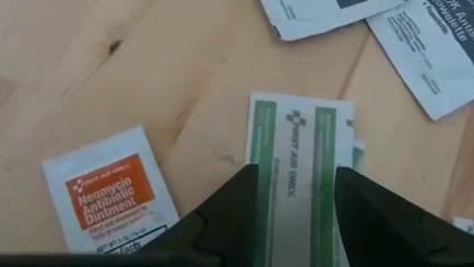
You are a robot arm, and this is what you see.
> If the arm picks up objects in order from the right of the image to the left, which does it grab first, the orange ointment packet at pixel (x=109, y=194) or the green-striped strip at pixel (x=294, y=184)?
The green-striped strip.
> Is the orange ointment packet at pixel (x=109, y=194) lost if only the left half of the frame is kept?
No.
